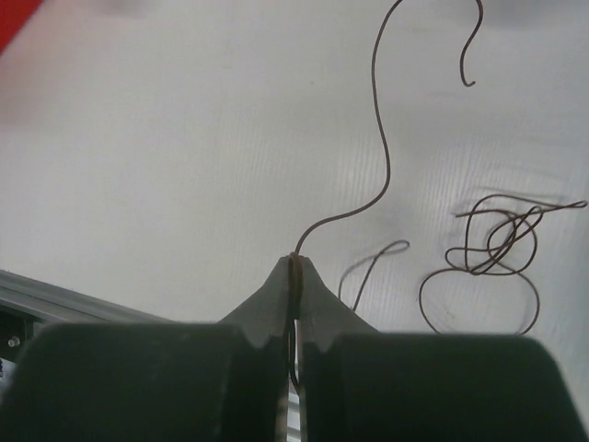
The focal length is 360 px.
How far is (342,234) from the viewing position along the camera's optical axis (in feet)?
1.11

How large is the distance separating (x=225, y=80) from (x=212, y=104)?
0.088 feet

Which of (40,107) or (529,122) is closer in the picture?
(529,122)

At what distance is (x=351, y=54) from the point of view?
323mm

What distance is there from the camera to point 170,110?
0.37 meters

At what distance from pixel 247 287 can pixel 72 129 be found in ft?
0.88

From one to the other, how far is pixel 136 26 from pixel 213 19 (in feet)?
0.29

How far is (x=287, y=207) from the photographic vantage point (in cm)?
35.1

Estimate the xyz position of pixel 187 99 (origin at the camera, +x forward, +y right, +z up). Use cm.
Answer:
(36.7, -11.5, 12.3)

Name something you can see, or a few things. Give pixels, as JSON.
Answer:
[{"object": "dark cable", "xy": [388, 170]}]

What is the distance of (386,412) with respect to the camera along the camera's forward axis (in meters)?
0.03

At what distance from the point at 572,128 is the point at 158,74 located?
38.0 centimetres

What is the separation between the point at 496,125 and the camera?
300 mm

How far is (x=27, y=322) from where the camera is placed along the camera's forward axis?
452mm

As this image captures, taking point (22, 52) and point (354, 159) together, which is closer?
point (354, 159)

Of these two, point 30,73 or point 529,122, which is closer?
point 529,122

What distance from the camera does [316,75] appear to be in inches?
13.10

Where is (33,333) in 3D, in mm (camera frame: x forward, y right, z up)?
(454, -341, -144)
